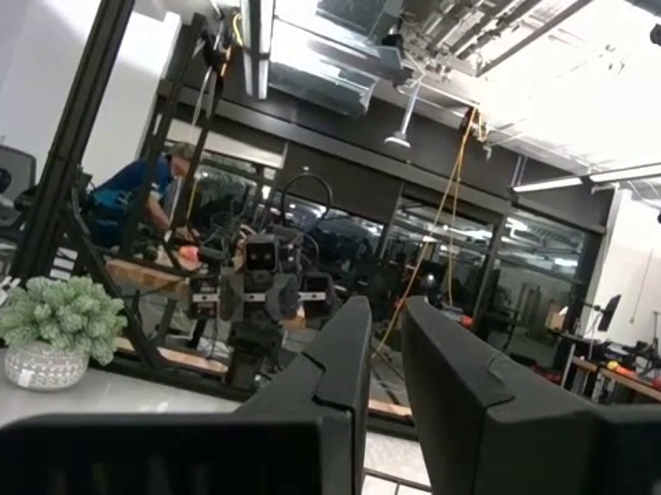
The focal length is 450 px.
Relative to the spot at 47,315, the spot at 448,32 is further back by 2.97m.
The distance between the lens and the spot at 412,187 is 4.83m.
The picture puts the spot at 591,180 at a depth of 4.50m.
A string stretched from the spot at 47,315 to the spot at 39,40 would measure 3.66m.
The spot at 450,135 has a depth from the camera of 4.89m.
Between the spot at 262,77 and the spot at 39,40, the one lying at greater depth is the spot at 262,77.
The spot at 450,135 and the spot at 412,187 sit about 0.74m from each other.
